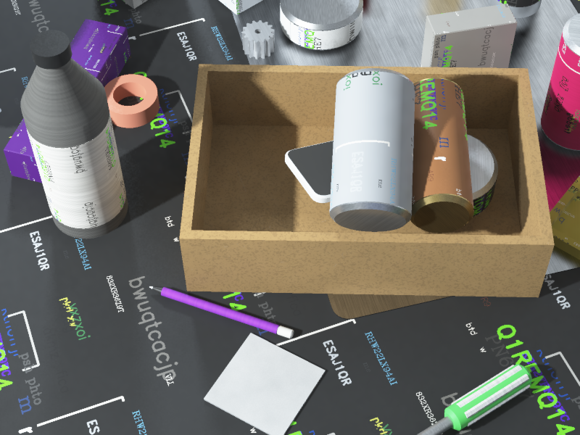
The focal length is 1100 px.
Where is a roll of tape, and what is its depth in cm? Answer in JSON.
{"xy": [133, 112], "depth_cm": 104.8}
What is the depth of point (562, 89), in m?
0.988
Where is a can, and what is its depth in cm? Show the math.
Position in the image: (373, 151)
Edges: (370, 231), (374, 68)
Span in pixels = √((374 - 370)² + (231 - 68)²) = 163 px
Physical span ≈ 13.3 cm
Depth = focal length × physical span / span in pixels = 1100 × 13.3 / 163 = 89.8 cm
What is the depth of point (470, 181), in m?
0.903
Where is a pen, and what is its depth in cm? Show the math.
Position in the image: (225, 312)
Edges: (149, 286), (293, 334)
Span in pixels = √((293 - 149)² + (334 - 286)²) = 152 px
Physical span ≈ 13.2 cm
Depth = focal length × physical span / span in pixels = 1100 × 13.2 / 152 = 95.5 cm
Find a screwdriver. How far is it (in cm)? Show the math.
Position in the image: (483, 399)
Edges: (466, 393), (482, 417)
Span in pixels = √((482 - 466)² + (417 - 393)²) = 29 px
Physical span ≈ 2.1 cm
Depth = focal length × physical span / span in pixels = 1100 × 2.1 / 29 = 79.7 cm
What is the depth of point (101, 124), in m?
0.888
